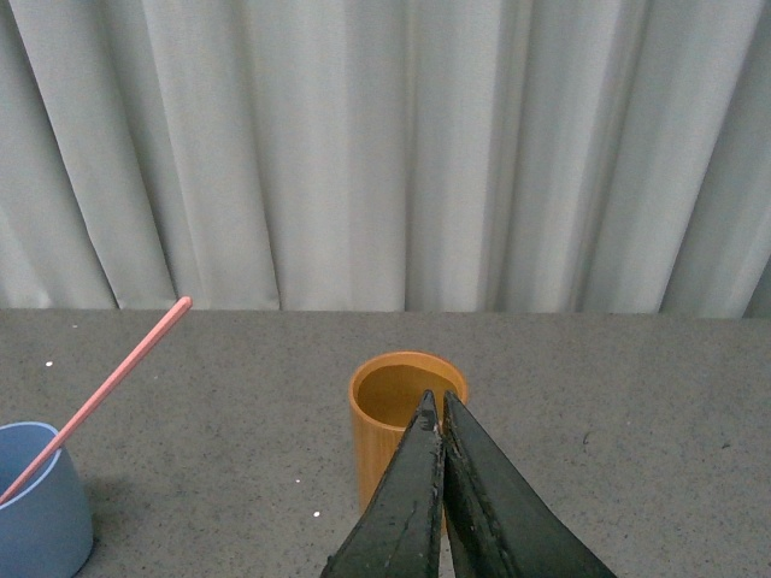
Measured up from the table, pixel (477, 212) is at 13.5 centimetres.
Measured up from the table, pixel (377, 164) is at 19.9 centimetres.
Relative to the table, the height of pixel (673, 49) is 31.5 centimetres.
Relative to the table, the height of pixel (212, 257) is 8.3 centimetres.
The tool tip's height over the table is 28.2 centimetres.
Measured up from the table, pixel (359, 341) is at 0.0 centimetres.
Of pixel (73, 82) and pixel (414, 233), pixel (414, 233) is lower.
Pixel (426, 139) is 21.6 centimetres above the table.
